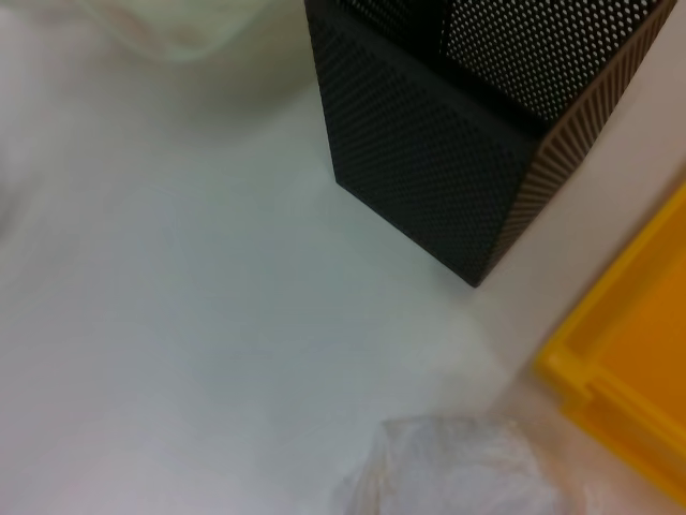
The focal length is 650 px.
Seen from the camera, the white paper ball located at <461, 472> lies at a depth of 21.9 centimeters.
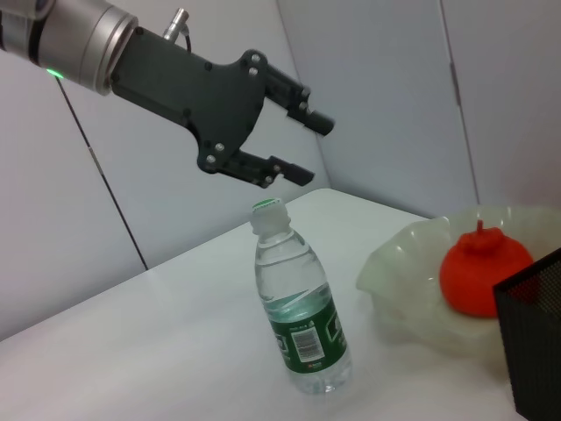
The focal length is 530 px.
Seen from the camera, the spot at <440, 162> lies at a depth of 65.3 centimeters.
